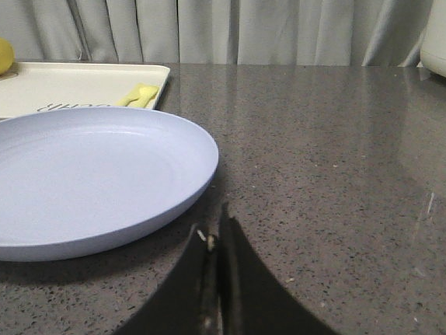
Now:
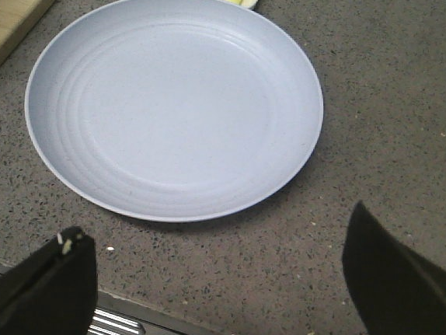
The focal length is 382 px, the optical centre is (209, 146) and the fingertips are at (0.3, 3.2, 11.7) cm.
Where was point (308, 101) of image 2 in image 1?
[209, 158]
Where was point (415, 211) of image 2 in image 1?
[332, 217]
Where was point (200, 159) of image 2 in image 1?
[104, 216]
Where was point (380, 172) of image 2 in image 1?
[289, 197]
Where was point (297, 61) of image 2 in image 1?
[194, 134]
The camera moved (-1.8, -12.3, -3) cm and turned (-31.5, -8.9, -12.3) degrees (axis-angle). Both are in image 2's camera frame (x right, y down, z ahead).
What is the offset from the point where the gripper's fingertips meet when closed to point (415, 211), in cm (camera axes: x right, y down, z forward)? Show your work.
Same point in image 1: (332, 217)
Lens distortion: small
With the camera's turn undone = (332, 217) rotated by (31.5, 8.9, 12.3) degrees = (412, 34)
Parallax in y = 34 − 211 = -177 px
Pixels from centre = 34 − 146 = -112 px
Depth = (focal length × move down − pixels from centre × move ahead) / parallax = (382 × (-12.3) − (-112) × (-3)) / (-177) = (-4698.6 − 336) / (-177) = -5034.6 / (-177) = 28.4 cm
Right of the camera ≈ 15.1 cm
Down from the camera ≈ 4.8 cm
Offset = (right, down, depth) − fingertips = (15.1, 4.8, 28.4) − (0.3, 3.2, 11.7) = (14.8, 1.6, 16.7) cm
Between the fingers? no
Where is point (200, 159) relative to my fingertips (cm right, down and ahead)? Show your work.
Same point in image 1: (104, 216)
Lens distortion: small
With the camera's turn undone = (104, 216) rotated by (31.5, 8.9, 12.3) degrees = (173, -18)
Parallax in y = -18 − 159 = -177 px
Pixels from centre = -18 − 146 = -164 px
Depth = (focal length × move down − pixels from centre × move ahead) / parallax = (382 × (-12.3) − (-164) × (-3)) / (-177) = (-4698.6 − 492) / (-177) = -5190.6 / (-177) = 29.3 cm
Right of the camera = (x − centre x) × depth / focal length = (200 − 209) × 29.3 / 382 = -0.7 cm
Down from the camera = (y − centre y) × depth / focal length = (159 − 146) × 29.3 / 382 = 1.0 cm
Offset = (right, down, depth) − fingertips = (-0.7, 1.0, 29.3) − (0.3, 3.2, 11.7) = (-1.0, -2.2, 17.6) cm
Between the fingers? no
